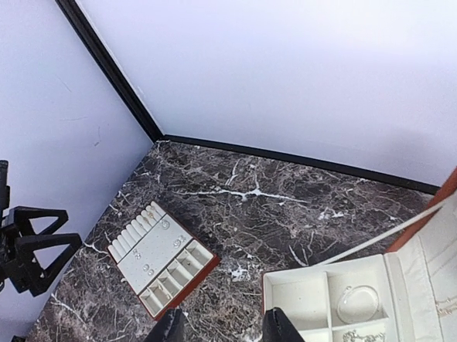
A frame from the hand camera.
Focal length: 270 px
Q: Estimate the straight-line distance from the gripper tips to the box located at (161, 260).
A: about 38.7 centimetres
